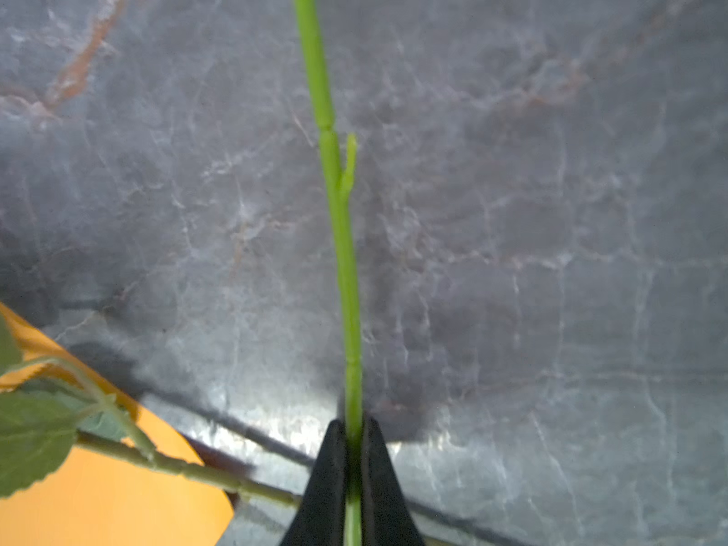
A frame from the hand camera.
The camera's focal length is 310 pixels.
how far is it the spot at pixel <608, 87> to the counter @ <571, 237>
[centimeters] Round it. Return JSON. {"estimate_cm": 3}
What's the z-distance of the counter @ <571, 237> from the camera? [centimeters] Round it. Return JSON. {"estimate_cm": 8}
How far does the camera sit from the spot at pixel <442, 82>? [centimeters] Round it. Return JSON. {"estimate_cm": 8}
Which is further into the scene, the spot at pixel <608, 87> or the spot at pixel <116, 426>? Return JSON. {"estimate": "spot at pixel <116, 426>"}
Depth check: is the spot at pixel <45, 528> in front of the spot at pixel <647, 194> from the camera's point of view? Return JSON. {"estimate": false}
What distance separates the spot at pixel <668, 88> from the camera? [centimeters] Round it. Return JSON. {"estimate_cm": 7}
